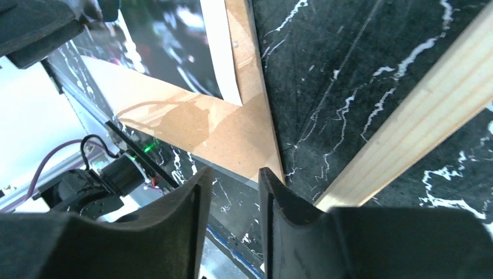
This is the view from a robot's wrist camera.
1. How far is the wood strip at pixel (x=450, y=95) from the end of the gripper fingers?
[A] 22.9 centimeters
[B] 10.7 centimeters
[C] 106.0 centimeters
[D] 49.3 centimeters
[B]
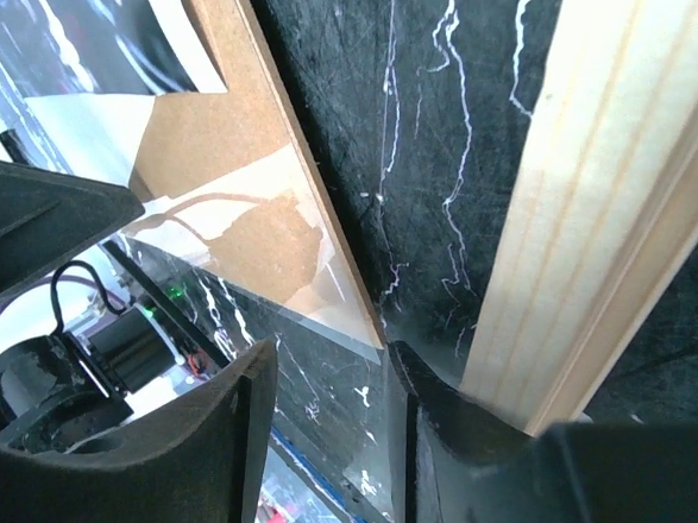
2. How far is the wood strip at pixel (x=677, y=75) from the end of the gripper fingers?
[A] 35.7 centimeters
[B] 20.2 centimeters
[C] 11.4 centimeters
[C]
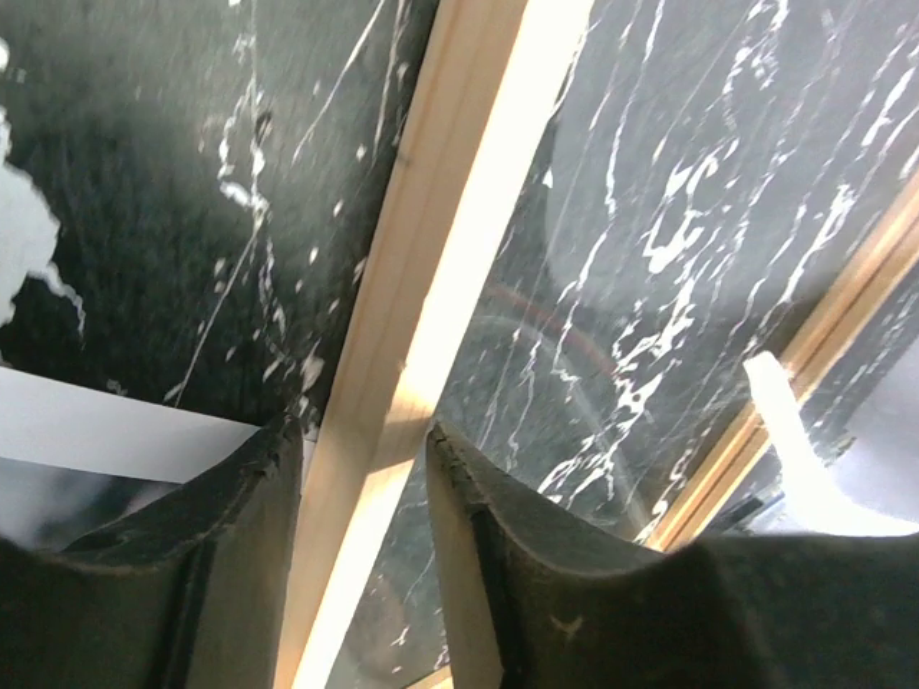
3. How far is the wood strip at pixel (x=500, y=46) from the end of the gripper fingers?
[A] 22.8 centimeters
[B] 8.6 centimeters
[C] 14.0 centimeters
[B]
